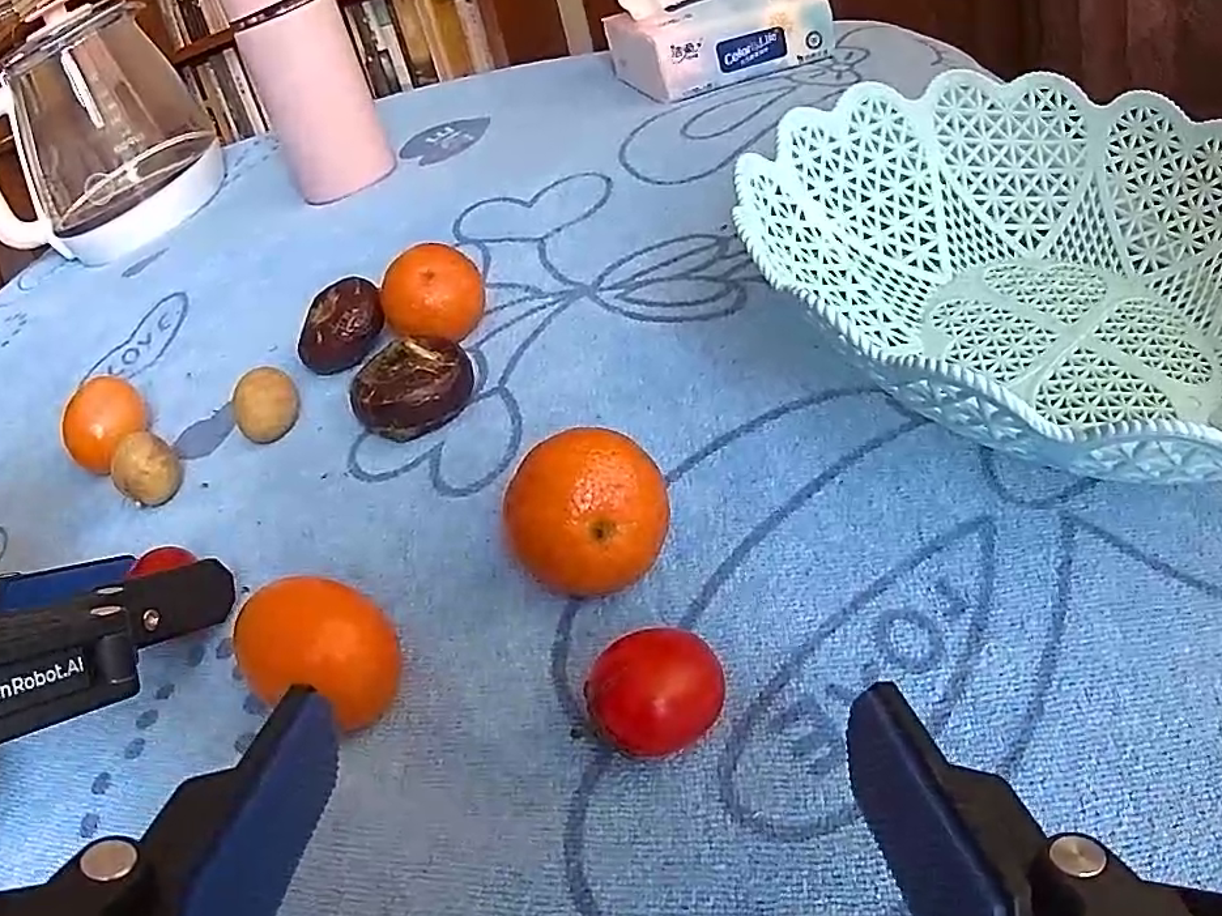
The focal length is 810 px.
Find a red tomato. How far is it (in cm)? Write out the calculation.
Pixel: (656, 689)
Opposite edges: (593, 722), (718, 659)
Size in the image = √((718 - 593)² + (722 - 659)²) = 140 px
Physical size ≈ 2.8 cm
Depth = focal length · physical size / size in the image = 810 · 2.8 / 140 = 16.2 cm
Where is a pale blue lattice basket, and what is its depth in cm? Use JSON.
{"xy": [1091, 288], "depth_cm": 23.4}
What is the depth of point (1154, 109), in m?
0.225
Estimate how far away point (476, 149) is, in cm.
44.6
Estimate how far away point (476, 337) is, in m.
0.296
